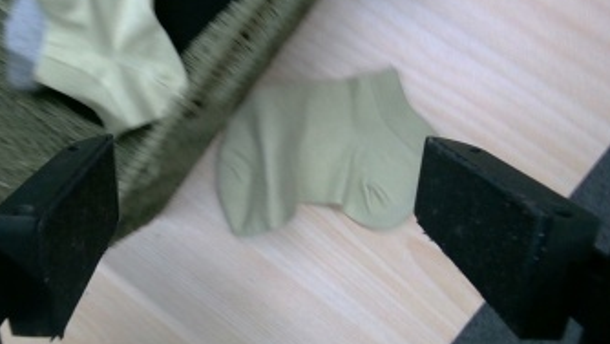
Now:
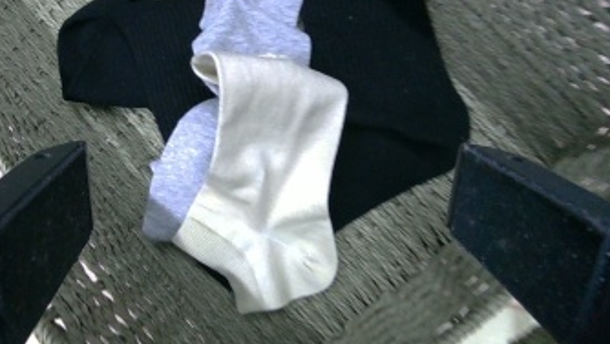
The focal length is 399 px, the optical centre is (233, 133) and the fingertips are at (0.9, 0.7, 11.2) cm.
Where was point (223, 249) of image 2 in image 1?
[79, 79]
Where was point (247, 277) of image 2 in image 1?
[107, 101]
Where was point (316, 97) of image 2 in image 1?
out of view
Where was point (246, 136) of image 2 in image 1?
out of view
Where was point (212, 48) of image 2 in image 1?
out of view
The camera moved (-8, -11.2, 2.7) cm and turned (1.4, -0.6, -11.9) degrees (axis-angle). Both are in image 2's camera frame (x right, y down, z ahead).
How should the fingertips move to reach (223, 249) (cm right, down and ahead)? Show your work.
Same point in image 1: (79, 79)
Lens distortion: small
Without the rotation = (79, 79) rotated by (-1.4, 0.6, 11.9) degrees = (98, 59)
Shift in y = 59 - 249 = -190 px
Pixels from centre = 59 - 133 = -74 px
Depth = (focal length * move down - pixels from centre * move ahead) / shift = (399 * (-11.2) - (-74) * 2.7) / (-190) = (-4468.8 - (-199.8)) / (-190) = -4269 / (-190) = 22.5 cm
Right of the camera = (x - centre x) * depth / focal length = (223 - 233) * 22.5 / 399 = -0.6 cm
Down from the camera = (y - centre y) * depth / focal length = (249 - 133) * 22.5 / 399 = 6.5 cm
Offset = (right, down, depth) - fingertips = (-0.6, 6.5, 22.5) - (0.9, 0.7, 11.2) = (-1.5, 5.8, 11.3) cm
Between the fingers? no
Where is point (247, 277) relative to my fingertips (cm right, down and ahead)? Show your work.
Same point in image 1: (107, 101)
Lens distortion: small
Without the rotation = (107, 101) rotated by (-1.4, 0.6, 11.9) degrees = (120, 86)
Shift in y = 86 - 277 = -191 px
Pixels from centre = 86 - 133 = -47 px
Depth = (focal length * move down - pixels from centre * move ahead) / shift = (399 * (-11.2) - (-47) * 2.7) / (-191) = (-4468.8 - (-126.9)) / (-191) = -4341.9 / (-191) = 22.7 cm
Right of the camera = (x - centre x) * depth / focal length = (247 - 233) * 22.7 / 399 = 0.8 cm
Down from the camera = (y - centre y) * depth / focal length = (277 - 133) * 22.7 / 399 = 8.2 cm
Offset = (right, down, depth) - fingertips = (0.8, 8.2, 22.7) - (0.9, 0.7, 11.2) = (-0.1, 7.5, 11.5) cm
Between the fingers? no
